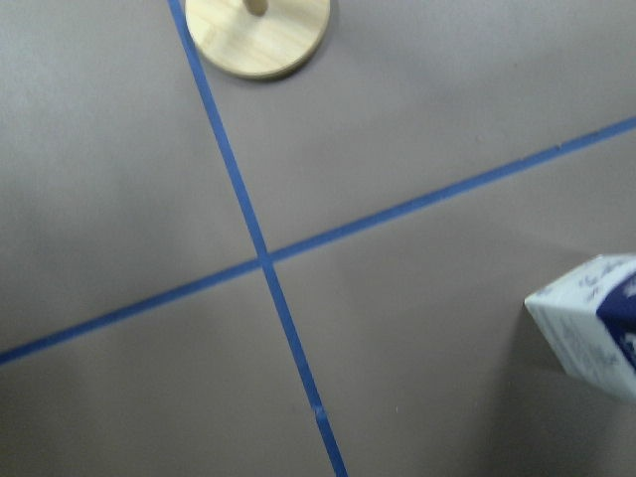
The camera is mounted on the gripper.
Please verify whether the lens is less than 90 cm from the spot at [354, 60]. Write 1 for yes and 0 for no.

1

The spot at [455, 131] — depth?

about 39.2 cm

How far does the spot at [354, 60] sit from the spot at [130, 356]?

about 31.9 cm

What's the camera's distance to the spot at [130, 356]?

about 39.6 cm

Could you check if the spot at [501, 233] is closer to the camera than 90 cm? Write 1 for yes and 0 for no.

1

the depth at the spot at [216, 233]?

about 39.8 cm

